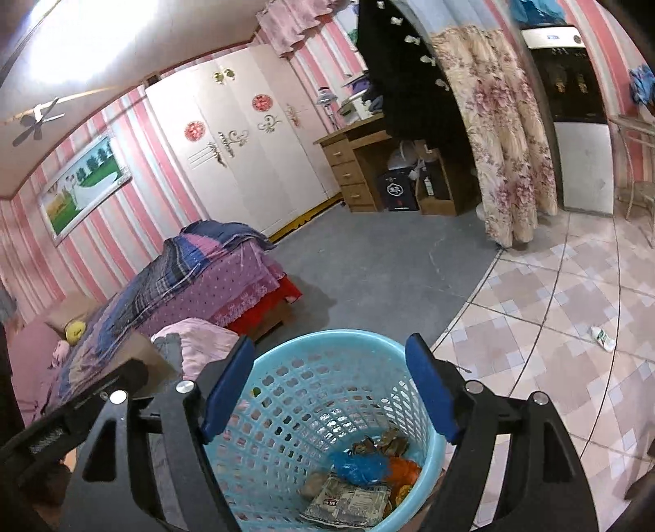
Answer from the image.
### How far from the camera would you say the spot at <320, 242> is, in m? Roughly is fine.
About 1.97 metres.

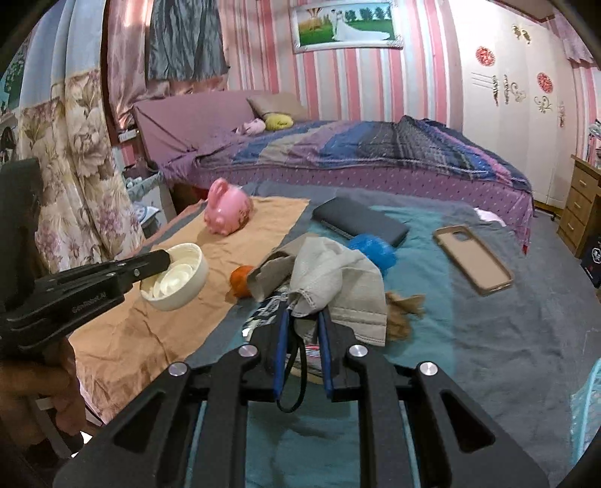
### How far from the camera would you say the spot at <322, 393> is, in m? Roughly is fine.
About 0.16 metres.

